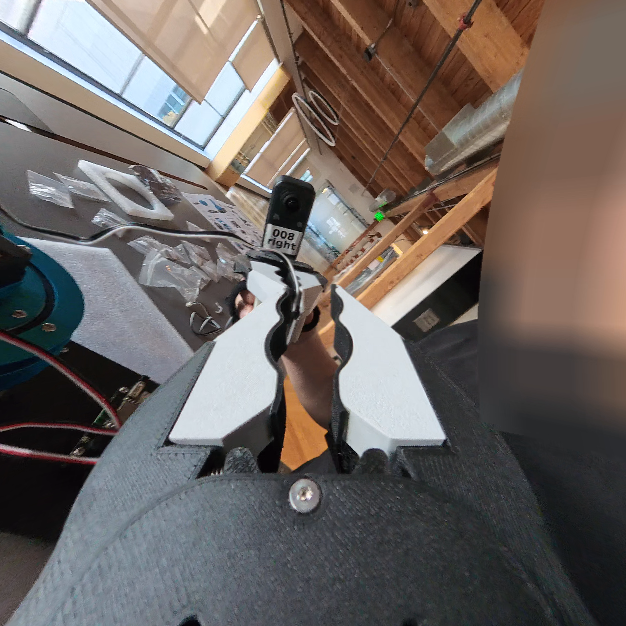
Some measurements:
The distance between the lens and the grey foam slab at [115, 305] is 1 foot.
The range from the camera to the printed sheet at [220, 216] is 3 feet.
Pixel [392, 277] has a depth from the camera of 10 feet.
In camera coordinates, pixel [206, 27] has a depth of 12 feet.
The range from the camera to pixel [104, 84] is 12 feet.
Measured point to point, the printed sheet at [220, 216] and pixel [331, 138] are 13 feet apart.
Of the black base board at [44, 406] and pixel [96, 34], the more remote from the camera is pixel [96, 34].
